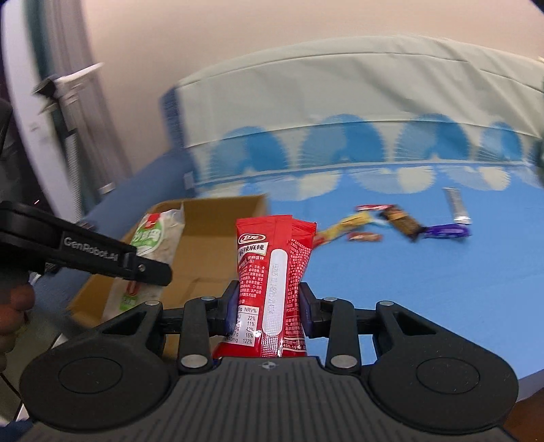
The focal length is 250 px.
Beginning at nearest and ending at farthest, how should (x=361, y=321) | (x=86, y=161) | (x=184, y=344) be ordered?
(x=184, y=344) < (x=361, y=321) < (x=86, y=161)

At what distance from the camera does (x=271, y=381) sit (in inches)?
1.98

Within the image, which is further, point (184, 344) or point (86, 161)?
point (86, 161)

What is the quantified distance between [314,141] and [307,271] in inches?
16.47

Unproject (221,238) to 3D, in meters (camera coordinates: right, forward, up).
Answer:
(-0.108, 0.566, -0.023)

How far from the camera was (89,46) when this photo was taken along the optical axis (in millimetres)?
709

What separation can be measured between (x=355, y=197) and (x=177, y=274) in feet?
1.531

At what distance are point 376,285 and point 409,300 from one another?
0.066 m

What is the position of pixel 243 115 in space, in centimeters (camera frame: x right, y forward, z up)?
(-7.8, 71.5, 33.8)

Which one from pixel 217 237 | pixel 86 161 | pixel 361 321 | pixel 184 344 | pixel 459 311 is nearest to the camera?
pixel 184 344

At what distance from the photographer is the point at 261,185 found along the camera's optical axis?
77.8cm

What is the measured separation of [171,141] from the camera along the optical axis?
31.23 inches

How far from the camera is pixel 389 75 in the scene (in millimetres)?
574

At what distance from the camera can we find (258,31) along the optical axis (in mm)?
678

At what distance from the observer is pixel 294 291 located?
132mm

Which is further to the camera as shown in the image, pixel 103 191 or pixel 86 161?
pixel 103 191

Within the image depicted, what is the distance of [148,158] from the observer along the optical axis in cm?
107.8

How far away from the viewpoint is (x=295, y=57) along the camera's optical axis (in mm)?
615

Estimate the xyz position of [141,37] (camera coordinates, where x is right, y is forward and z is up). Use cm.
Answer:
(-52.7, 72.7, 78.5)

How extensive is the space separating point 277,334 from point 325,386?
0.218 ft

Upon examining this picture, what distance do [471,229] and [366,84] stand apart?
47.8 cm

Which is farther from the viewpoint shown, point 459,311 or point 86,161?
point 86,161

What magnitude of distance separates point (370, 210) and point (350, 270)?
19.2cm
